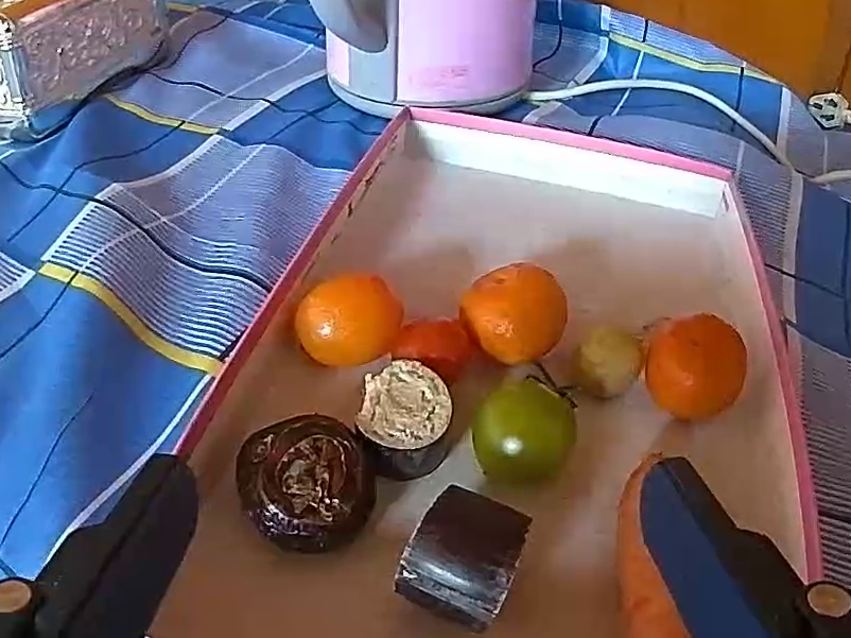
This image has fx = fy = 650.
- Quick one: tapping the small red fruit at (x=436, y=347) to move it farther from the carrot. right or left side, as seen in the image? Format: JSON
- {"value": "right"}
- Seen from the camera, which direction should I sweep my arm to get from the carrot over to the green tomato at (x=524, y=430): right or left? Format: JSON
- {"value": "left"}
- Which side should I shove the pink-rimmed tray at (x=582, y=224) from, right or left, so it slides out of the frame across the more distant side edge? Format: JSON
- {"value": "right"}
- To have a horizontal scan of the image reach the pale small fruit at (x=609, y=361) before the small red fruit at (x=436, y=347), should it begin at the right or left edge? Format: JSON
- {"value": "right"}
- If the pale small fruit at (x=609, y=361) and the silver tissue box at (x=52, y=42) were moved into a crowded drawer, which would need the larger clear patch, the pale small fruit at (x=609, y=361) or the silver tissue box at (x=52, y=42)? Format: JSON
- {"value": "the silver tissue box"}
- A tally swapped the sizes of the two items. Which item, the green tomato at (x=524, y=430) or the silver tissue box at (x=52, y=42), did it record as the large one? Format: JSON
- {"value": "the green tomato"}
